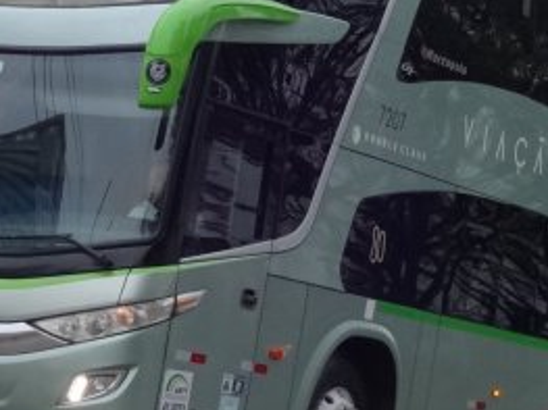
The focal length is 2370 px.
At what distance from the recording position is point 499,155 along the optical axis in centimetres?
1641

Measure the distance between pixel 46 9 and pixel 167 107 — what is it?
161 centimetres

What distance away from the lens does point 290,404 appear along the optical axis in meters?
14.6

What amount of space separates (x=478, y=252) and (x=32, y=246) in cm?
387

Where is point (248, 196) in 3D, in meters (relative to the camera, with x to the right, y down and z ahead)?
(-0.15, -0.05, 14.13)

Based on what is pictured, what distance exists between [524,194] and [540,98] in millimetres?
711

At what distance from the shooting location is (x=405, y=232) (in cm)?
1552

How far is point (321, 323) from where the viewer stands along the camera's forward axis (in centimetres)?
1483

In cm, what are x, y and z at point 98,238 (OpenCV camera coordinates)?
(-101, 19, 1366)

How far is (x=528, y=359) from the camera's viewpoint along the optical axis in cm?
1723

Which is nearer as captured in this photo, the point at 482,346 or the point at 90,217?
the point at 90,217

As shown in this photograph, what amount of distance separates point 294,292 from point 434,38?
2.09 m

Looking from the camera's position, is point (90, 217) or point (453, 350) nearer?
point (90, 217)

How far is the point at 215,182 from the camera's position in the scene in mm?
13868

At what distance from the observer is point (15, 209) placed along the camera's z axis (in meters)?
13.8

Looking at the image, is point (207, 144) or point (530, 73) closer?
point (207, 144)

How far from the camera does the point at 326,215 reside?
14734mm

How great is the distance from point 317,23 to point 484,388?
3614 millimetres

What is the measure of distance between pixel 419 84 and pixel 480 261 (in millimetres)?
1605

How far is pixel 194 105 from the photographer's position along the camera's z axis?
13.7m

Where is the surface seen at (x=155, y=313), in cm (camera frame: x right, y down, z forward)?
(-68, 62, 1363)
